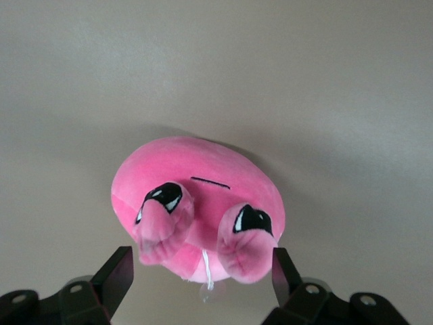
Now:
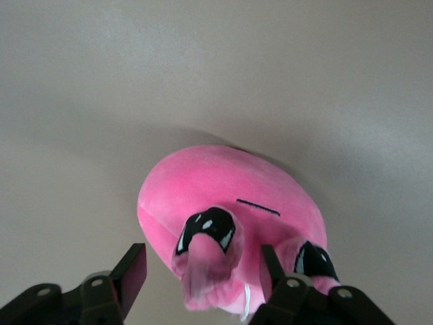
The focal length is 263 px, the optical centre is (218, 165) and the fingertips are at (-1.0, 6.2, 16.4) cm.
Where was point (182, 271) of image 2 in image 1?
[138, 235]
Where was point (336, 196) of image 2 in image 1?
[298, 177]
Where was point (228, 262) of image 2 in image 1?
[173, 221]
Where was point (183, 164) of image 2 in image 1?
[147, 153]
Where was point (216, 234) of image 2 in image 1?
[163, 199]
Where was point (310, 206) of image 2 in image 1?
[261, 182]
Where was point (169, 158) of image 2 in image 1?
[137, 150]
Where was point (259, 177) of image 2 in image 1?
[212, 158]
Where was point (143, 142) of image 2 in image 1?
[117, 141]
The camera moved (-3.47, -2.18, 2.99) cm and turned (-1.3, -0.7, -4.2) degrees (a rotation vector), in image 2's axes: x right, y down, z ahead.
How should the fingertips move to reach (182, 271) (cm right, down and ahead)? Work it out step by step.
Match in image 1: (138, 235)
Lens distortion: small
With the camera's turn undone = (138, 235) rotated by (1.3, 0.7, 4.2) degrees = (137, 223)
Disparity in y = 223 - 271 = -48 px
Pixels from centre = 223 - 165 = 58 px
Depth = (focal length × move down - pixels from centre × move ahead) / disparity = (263 × (-2.18) - 58 × 2.99) / (-48) = (-573.34 - 173.42) / (-48) = -746.76 / (-48) = 15.6 cm
Right of the camera = (x - centre x) × depth / focal length = (182 - 218) × 15.6 / 263 = -2.1 cm
Down from the camera = (y - centre y) × depth / focal length = (271 - 165) × 15.6 / 263 = 6.3 cm
From the fingertips = (right, down, depth) - fingertips = (-2.1, 6.3, 15.6) - (-1.0, 6.2, 16.4) = (-1.1, 0.1, -0.8) cm
Between the fingers? yes
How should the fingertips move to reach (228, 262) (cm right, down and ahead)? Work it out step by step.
Match in image 1: (173, 221)
Lens distortion: small
With the camera's turn undone = (173, 221) rotated by (1.3, 0.7, 4.2) degrees = (173, 211)
Disparity in x = 173 - 228 = -55 px
Pixels from centre = 173 - 218 = -45 px
Depth = (focal length × move right - pixels from centre × move ahead) / disparity = (263 × (-3.47) - (-45) × 2.99) / (-55) = (-912.61 - (-134.55)) / (-55) = -778.06 / (-55) = 14.1 cm
Right of the camera = (x - centre x) × depth / focal length = (228 - 218) × 14.1 / 263 = 0.5 cm
Down from the camera = (y - centre y) × depth / focal length = (262 - 165) × 14.1 / 263 = 5.2 cm
From the fingertips = (right, down, depth) - fingertips = (0.5, 5.2, 14.1) - (-1.0, 6.2, 16.4) = (1.5, -1.0, -2.3) cm
Between the fingers? maybe
